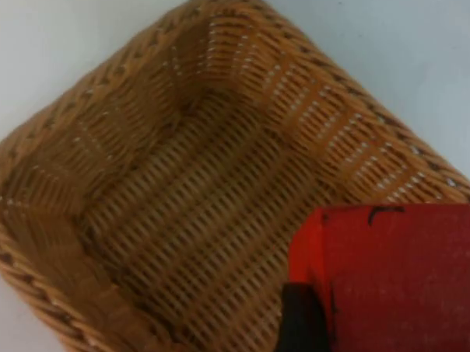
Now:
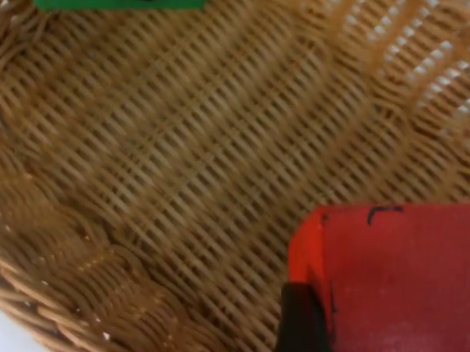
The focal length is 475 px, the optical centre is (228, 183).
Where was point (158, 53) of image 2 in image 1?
[212, 188]
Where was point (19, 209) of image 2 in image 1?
[118, 317]
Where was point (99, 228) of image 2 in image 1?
[166, 327]
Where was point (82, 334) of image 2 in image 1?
out of view
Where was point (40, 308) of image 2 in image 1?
out of view
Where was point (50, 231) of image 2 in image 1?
[140, 335]
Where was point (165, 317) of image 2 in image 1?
out of view
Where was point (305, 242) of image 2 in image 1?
on the gripper
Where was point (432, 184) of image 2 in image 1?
hidden
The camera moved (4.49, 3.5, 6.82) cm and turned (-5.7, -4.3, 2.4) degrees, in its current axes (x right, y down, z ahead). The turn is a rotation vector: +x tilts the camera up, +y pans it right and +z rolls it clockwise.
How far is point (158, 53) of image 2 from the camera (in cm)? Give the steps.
Same point in image 1: (212, 188)
Lens distortion: small
Corrected for the turn = (212, 188) rotated by (5.7, 4.3, -2.4) degrees = (247, 141)
Disparity in x = 247 − 158 = 89 px
Pixels from centre = 247 − 228 = 19 px
Depth = (focal length × move right − pixels from centre × move ahead) / disparity = (475 × 4.49 − 19 × 6.82) / 89 = (2132.75 − 129.58) / 89 = 2003.17 / 89 = 22.5 cm
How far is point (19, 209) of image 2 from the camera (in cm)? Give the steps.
Same point in image 1: (118, 317)
Lens distortion: small
Corrected for the turn = (118, 317) rotated by (5.7, 4.3, -2.4) degrees = (162, 269)
Disparity in x = 162 − 19 = 143 px
Pixels from centre = 162 − 228 = -66 px
Depth = (focal length × move right − pixels from centre × move ahead) / disparity = (475 × 4.49 − (-66) × 6.82) / 143 = (2132.75 − (-450.12)) / 143 = 2582.87 / 143 = 18.1 cm
